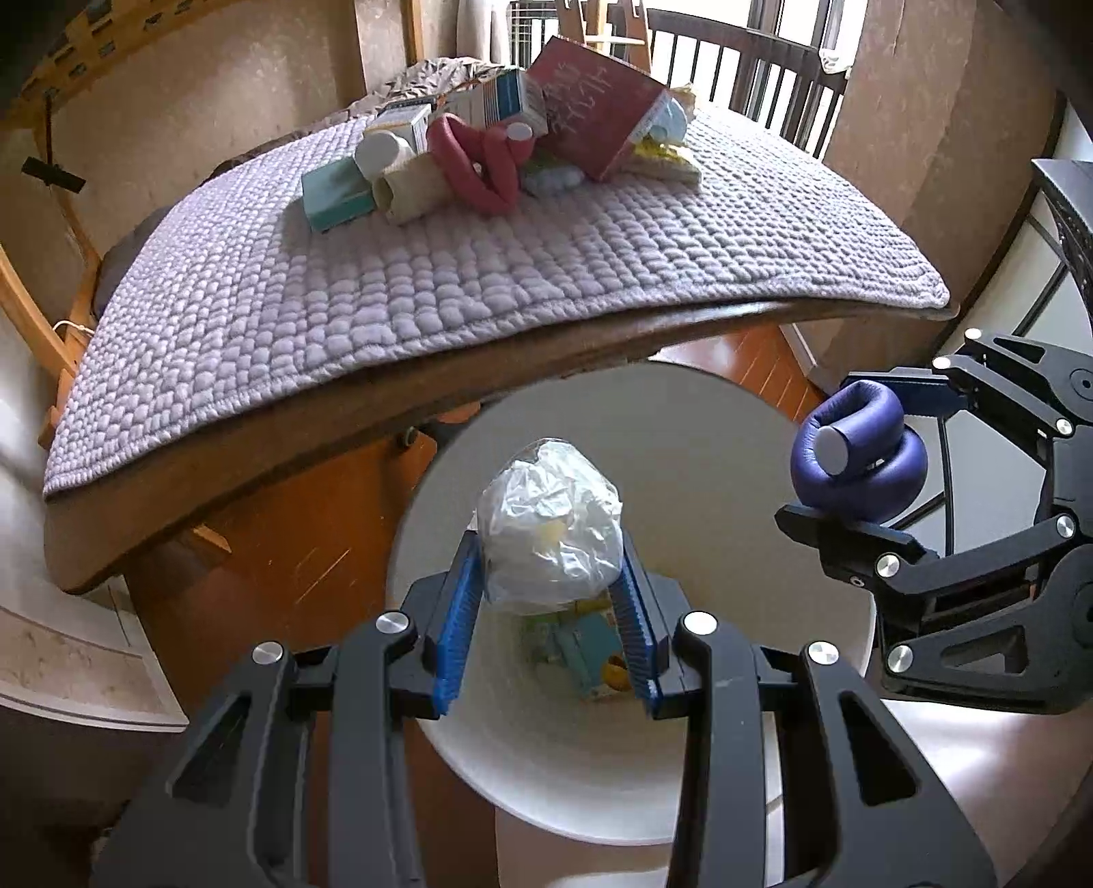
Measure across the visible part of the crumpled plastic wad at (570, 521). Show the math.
Actual size: about 3.7 cm
Endpoints: (480, 534), (620, 515)
Apparent size = sqrt((620 - 480)^2 + (534 - 515)^2) = 141 px
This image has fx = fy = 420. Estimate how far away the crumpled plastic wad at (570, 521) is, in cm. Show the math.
Depth = focal length * actual size / apparent size = 420 * 3.7 / 141 = 11.0 cm
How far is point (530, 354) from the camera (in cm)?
15.6
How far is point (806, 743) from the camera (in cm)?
4.9
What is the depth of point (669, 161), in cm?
21.7
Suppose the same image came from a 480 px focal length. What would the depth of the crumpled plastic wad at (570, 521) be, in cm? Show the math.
Depth = focal length * actual size / apparent size = 480 * 3.7 / 141 = 12.6 cm
